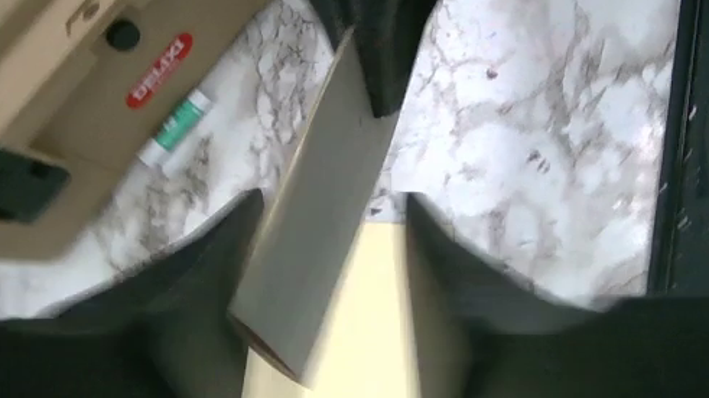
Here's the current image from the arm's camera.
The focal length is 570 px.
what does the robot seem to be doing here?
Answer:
It seems to be handling a flat grey piece over a pale yellow sheet.
How far would my fingertips travel in a straight line to get to the letter at pixel 303,255? Answer in centimeters. Roughly is fine.
Answer:
2 cm
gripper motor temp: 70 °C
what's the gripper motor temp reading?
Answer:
70 °C
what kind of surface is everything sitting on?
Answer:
A white marble-patterned surface with grey veins.
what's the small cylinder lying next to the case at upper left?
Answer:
a green and white tube
